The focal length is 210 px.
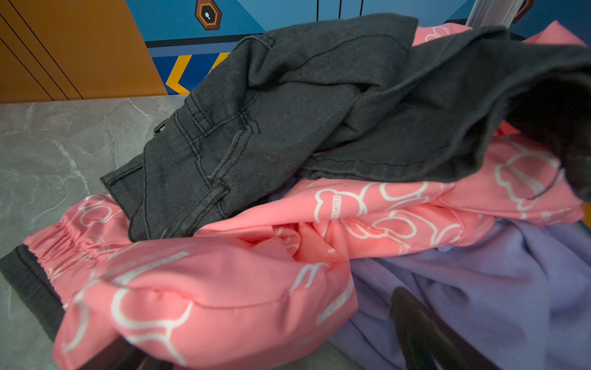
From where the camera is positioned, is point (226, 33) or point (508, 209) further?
point (226, 33)

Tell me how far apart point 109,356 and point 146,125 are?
36.1 centimetres

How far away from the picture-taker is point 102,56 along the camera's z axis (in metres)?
0.41

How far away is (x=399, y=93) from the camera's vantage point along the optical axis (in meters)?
0.13

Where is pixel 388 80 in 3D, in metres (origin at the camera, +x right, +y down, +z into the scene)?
(0.067, -0.062, 0.139)

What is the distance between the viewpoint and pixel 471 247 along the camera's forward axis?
13.1cm

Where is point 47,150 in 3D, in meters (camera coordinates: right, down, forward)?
(-0.368, -0.040, 0.314)

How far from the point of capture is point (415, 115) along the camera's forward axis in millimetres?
131

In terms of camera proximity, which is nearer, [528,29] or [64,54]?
[528,29]

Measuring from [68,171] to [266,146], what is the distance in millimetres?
312

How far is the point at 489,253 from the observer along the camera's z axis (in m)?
0.12

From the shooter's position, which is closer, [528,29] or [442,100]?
[442,100]

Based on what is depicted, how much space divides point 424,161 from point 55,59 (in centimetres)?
65.8

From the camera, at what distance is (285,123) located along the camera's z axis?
161mm

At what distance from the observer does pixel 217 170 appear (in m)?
0.15

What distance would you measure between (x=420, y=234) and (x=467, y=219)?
31mm

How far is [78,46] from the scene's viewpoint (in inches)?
15.66

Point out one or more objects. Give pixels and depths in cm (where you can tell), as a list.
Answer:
- lilac cloth (496, 289): 11.1 cm
- pink cloth (223, 289)
